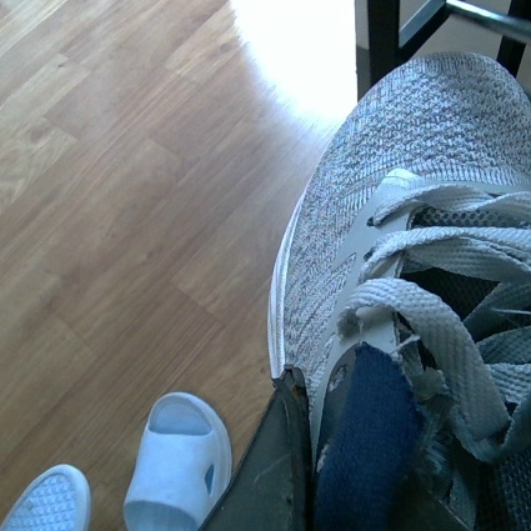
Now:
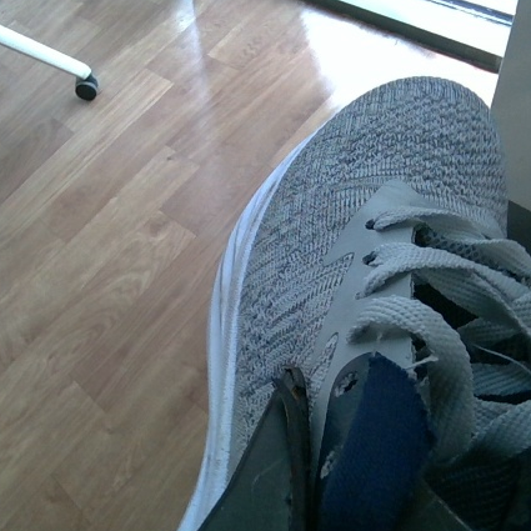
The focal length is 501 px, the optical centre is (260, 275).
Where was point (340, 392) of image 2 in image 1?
on the gripper
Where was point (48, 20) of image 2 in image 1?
hidden
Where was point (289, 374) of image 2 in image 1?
on the gripper
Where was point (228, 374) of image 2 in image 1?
moved
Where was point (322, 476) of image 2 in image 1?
on the gripper
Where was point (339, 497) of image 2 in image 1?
on the gripper
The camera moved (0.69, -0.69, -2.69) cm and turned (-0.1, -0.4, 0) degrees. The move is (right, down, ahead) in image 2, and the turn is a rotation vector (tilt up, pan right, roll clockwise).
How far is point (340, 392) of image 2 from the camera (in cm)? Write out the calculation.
Match in image 1: it moves with the camera, so can't triangulate
Depth by eye ≈ 8.2 cm
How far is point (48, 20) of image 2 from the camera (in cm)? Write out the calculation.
Match in image 1: hidden, so can't triangulate
Depth by eye ≈ 131.0 cm
